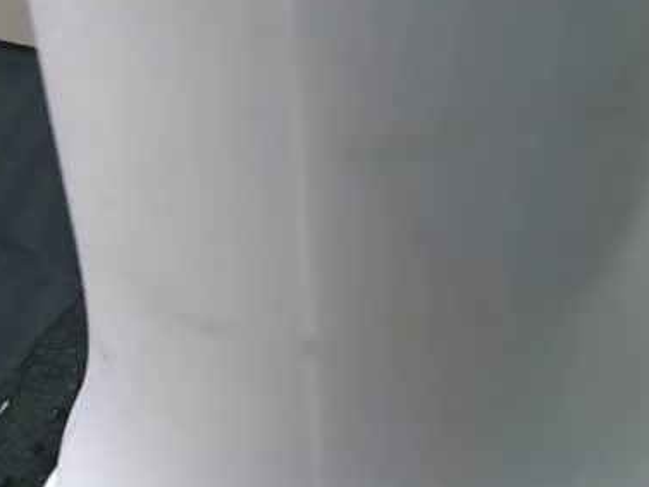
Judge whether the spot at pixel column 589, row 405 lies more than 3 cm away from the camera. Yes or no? yes
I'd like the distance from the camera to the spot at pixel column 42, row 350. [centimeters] Somewhere near 7.1 cm.
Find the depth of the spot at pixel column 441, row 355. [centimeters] 5.6 cm, roughly.
